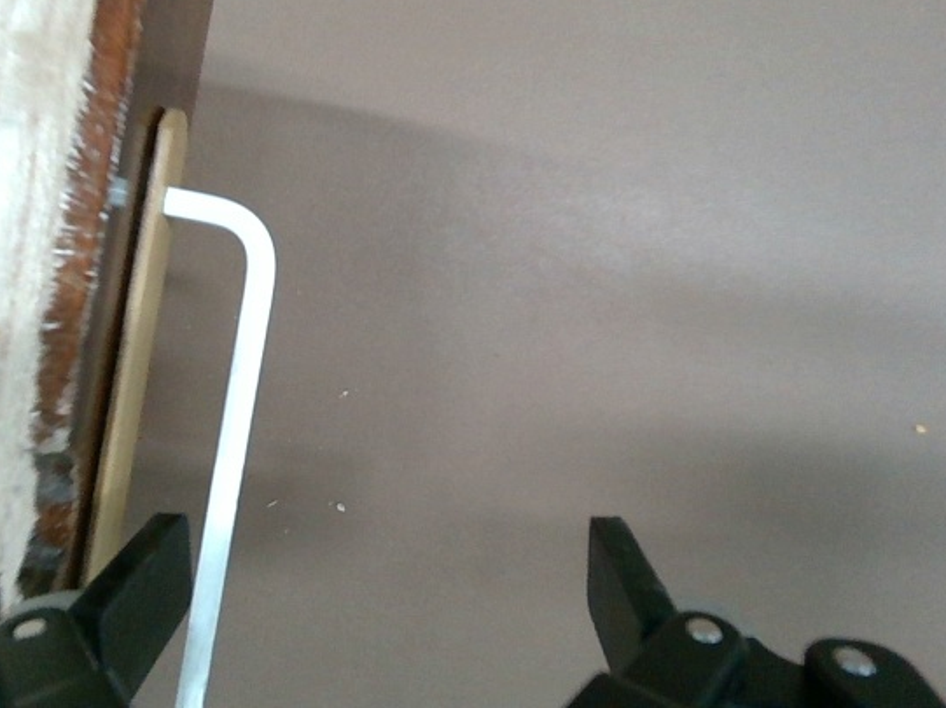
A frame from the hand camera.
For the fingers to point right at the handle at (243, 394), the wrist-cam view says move up.
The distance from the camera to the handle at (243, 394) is 6 inches.
